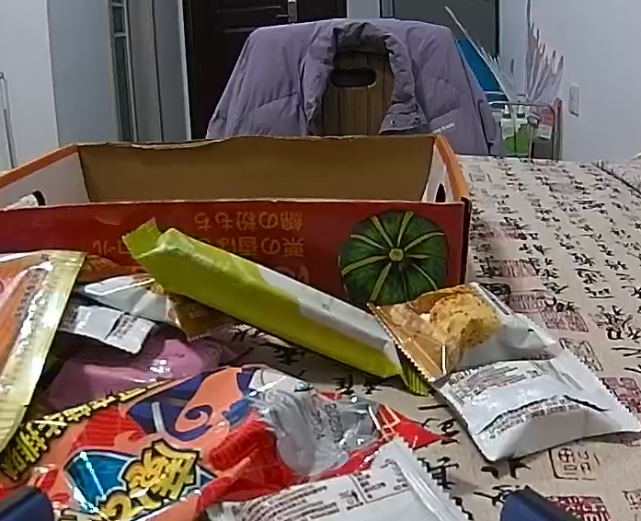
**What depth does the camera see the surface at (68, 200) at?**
Roughly 56.8 centimeters.

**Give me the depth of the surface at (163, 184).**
Roughly 59.5 centimeters.

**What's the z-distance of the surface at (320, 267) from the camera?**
Roughly 36.9 centimeters.

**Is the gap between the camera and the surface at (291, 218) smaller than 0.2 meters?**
No.

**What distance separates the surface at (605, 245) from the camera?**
Roughly 50.6 centimeters.

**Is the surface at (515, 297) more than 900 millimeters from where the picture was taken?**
No.

